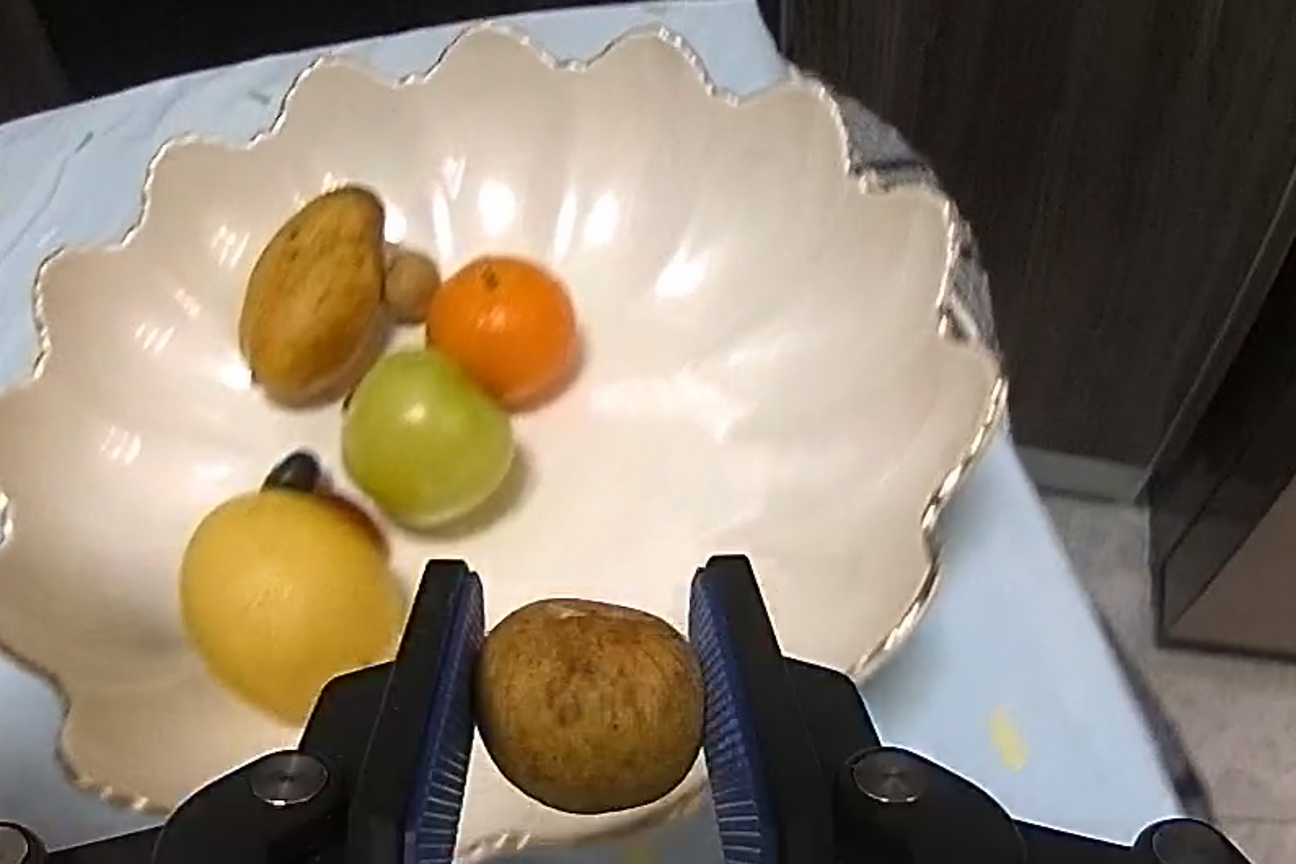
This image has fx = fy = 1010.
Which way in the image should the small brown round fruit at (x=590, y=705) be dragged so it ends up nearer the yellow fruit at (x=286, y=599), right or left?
Left
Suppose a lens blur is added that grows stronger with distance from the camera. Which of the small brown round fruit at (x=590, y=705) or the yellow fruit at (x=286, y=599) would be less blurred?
The small brown round fruit
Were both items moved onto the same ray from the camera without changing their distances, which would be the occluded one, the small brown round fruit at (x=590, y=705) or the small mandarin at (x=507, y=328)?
The small mandarin
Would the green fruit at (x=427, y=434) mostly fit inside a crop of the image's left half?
Yes
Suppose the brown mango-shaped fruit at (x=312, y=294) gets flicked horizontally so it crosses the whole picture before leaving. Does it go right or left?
Right
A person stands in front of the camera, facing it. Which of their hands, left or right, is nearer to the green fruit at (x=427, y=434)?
Right
